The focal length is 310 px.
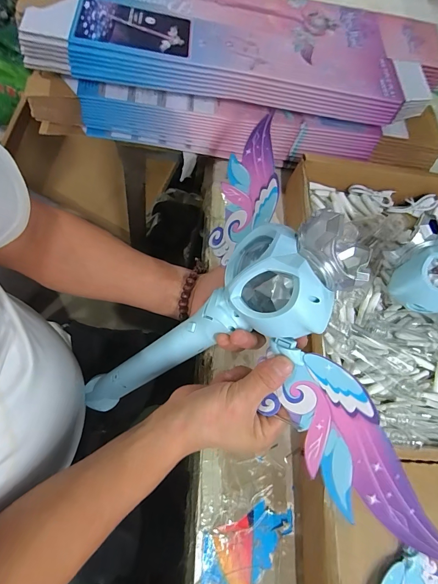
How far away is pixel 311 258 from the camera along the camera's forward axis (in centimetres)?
24.2

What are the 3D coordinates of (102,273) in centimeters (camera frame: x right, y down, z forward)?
(-13.1, -1.7, 33.5)

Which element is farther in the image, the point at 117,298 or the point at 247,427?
the point at 117,298

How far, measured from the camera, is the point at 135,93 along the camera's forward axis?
42.5cm

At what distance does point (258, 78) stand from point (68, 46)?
227 millimetres

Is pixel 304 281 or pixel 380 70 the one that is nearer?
pixel 304 281

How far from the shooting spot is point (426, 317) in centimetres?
44.8

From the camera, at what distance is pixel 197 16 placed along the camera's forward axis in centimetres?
46.2

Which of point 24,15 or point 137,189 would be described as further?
point 137,189

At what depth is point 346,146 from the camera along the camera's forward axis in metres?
0.506

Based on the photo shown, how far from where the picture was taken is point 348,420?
0.229 m

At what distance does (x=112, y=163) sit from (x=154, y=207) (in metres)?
0.160

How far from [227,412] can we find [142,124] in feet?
1.330

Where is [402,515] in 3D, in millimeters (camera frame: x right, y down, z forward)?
(115, 144, 195)

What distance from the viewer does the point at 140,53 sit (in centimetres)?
39.5

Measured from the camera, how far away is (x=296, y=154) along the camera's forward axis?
0.507m

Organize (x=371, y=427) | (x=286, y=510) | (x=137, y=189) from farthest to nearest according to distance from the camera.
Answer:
(x=137, y=189)
(x=286, y=510)
(x=371, y=427)

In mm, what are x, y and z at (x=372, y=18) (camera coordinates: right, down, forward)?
(218, -391, 542)

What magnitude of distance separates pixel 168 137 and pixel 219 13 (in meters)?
0.168

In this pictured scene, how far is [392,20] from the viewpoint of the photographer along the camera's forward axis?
1.810 feet

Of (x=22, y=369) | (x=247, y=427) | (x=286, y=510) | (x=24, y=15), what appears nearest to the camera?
(x=247, y=427)

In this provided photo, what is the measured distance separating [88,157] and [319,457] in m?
0.829

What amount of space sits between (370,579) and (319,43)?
0.666 meters
